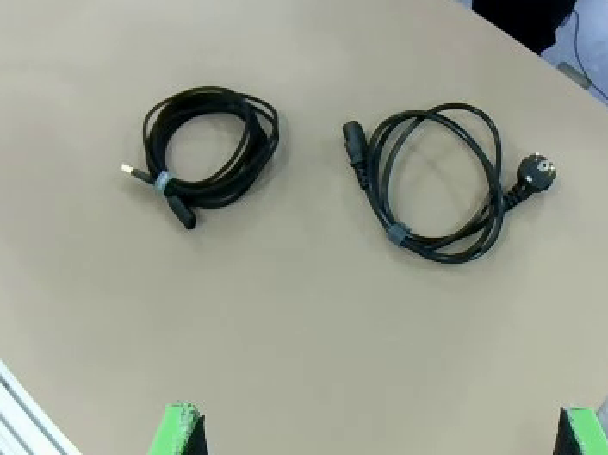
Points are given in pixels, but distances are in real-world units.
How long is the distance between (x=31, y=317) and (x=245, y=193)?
0.228 m

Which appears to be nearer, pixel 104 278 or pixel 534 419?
pixel 534 419

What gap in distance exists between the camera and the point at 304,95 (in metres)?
0.614

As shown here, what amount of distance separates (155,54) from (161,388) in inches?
13.71

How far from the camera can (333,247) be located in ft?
1.807

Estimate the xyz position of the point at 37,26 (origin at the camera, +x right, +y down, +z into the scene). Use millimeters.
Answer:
(-316, -236, 667)

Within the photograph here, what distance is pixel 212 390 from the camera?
503mm

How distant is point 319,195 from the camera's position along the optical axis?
57.0 cm

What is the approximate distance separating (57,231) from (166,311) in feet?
0.450

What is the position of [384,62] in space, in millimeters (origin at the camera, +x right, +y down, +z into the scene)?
(82, -171, 630)

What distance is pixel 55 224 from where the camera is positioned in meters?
0.565

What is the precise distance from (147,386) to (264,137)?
25.2 centimetres

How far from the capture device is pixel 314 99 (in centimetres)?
61.3

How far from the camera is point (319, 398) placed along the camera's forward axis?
499mm

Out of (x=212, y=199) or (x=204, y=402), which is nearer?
(x=204, y=402)

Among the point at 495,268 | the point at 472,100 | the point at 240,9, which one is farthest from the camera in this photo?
the point at 240,9

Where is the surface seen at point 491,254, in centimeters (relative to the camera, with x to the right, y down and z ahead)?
(16.8, 2.3, 54.5)

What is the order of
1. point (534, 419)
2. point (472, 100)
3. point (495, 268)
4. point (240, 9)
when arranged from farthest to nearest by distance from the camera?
point (240, 9) → point (472, 100) → point (495, 268) → point (534, 419)

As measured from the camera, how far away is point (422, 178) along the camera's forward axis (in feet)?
1.890

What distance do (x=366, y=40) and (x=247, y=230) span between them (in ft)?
0.806

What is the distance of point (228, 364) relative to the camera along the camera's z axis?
0.511 meters

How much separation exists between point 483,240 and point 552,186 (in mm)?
100

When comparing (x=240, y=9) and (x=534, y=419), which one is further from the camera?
(x=240, y=9)
